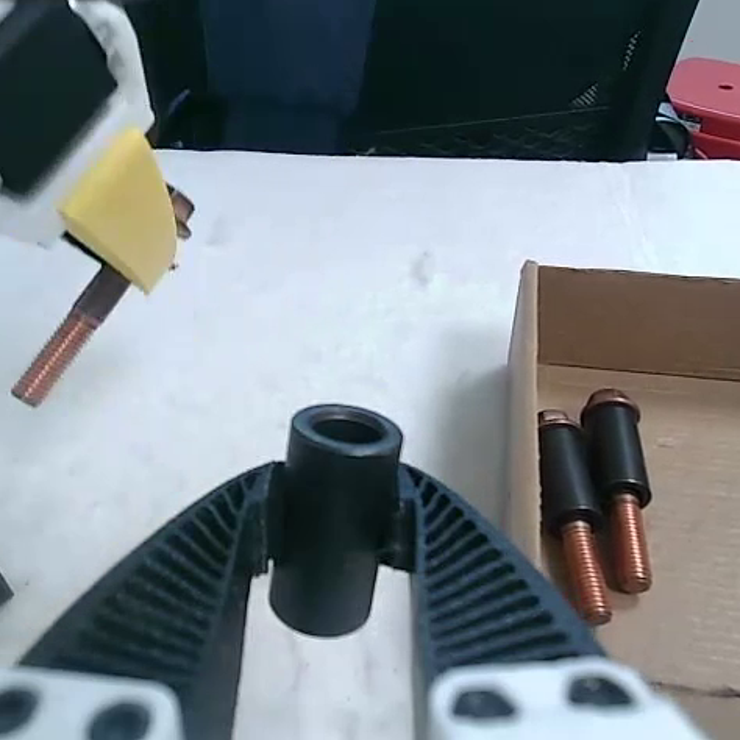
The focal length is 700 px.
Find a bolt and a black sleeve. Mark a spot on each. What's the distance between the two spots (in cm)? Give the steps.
Bolt: at (80, 344), depth ≈ 20.0 cm
Black sleeve: at (331, 509), depth ≈ 12.3 cm
Offset across the image ≈ 8.0 cm
Depth offset = 20.0 - 12.3 = 7.7 cm
Straight-line distance = √(offset across the image² + depth offset²) = √(8.0² + 7.7²) = 11.1 cm
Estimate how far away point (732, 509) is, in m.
0.26
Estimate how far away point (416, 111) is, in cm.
69.8
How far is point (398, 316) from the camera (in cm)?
34.4
